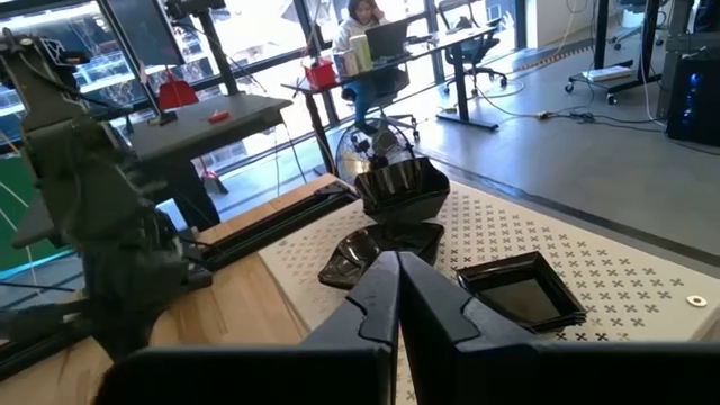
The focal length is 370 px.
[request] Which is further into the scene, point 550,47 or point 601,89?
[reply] Point 550,47.
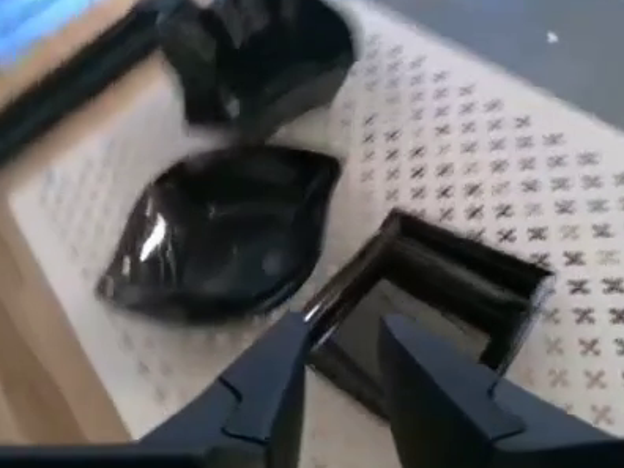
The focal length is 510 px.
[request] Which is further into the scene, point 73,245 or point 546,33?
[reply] Point 546,33.
